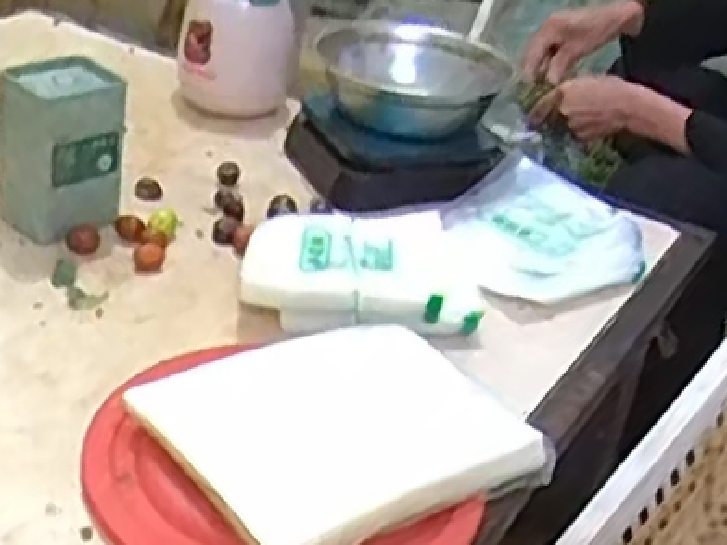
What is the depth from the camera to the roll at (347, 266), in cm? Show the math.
Edge pixels: (238, 294), (482, 296)
True size parallel to the image plane ~ 17.7 cm
Size in the image = sqrt((482 - 238)**2 + (296 - 294)**2) = 244 px
Focal length ~ 1110 px
Distance from the camera = focal length * true size / size in the image = 1110 * 17.7 / 244 = 80.5 cm
